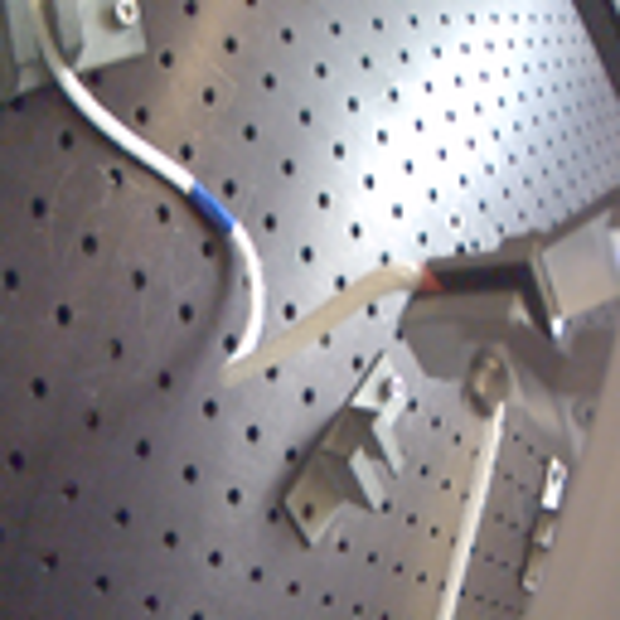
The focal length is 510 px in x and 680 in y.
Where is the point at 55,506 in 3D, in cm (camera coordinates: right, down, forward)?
(-10.6, 5.9, 18.5)

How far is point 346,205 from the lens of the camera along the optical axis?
0.274 metres

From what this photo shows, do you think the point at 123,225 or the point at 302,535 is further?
the point at 302,535

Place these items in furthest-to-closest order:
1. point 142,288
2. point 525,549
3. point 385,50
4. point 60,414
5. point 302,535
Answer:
point 525,549 > point 385,50 > point 302,535 > point 142,288 > point 60,414

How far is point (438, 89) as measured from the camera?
320 mm

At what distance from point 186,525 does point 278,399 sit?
0.212 ft

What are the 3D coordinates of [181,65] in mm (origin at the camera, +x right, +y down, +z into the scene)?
(-61, -86, 218)

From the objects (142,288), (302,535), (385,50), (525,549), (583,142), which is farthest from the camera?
(583,142)

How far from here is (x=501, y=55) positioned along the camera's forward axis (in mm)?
368

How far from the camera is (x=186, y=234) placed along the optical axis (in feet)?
0.723

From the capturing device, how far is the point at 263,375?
243mm

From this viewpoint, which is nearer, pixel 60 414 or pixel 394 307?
pixel 60 414

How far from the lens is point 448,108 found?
32.7 cm

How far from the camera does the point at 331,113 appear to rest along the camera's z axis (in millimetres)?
268

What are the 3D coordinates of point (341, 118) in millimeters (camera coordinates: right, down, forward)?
(15, -81, 272)

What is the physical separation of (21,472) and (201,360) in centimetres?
8.7

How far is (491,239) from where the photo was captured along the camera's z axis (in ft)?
1.163

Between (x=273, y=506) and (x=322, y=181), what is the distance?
128 mm

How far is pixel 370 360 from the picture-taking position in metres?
0.284

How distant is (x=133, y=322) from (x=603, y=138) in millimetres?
510

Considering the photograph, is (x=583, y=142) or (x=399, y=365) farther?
(x=583, y=142)

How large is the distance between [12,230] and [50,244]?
1.7cm
